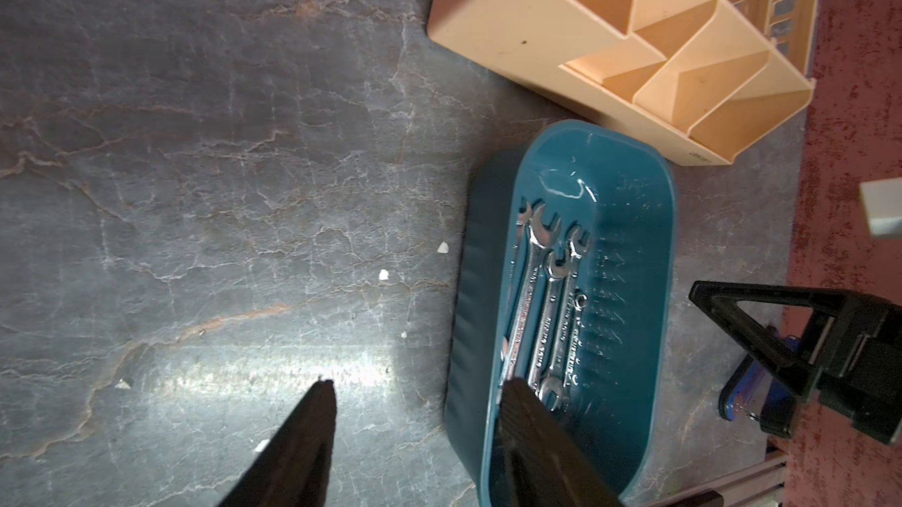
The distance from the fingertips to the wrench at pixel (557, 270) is 22.7 cm.
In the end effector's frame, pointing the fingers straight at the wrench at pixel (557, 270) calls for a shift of 11.9 cm right and 9.0 cm down.
